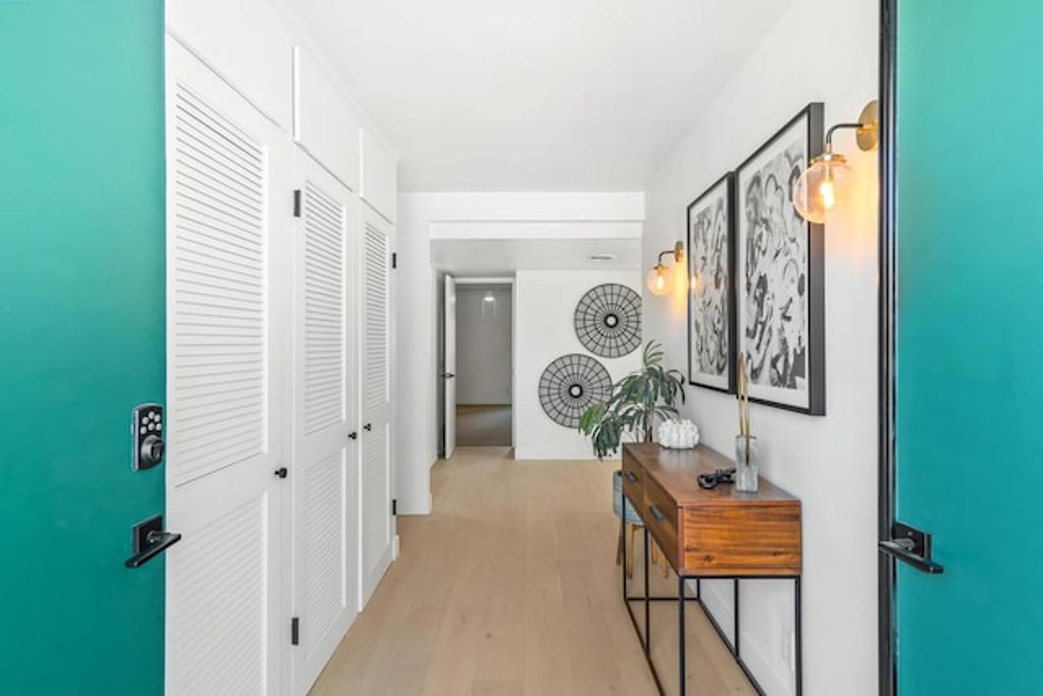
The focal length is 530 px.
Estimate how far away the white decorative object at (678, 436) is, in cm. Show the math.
Edges: (656, 434), (699, 434)
Physical size ≈ 21.4 cm
Apparent size = 699 − 656 = 43 px
Distance from the camera = focal length × physical size ÷ apparent size = 530 × 21.4 ÷ 43 = 263.8 cm
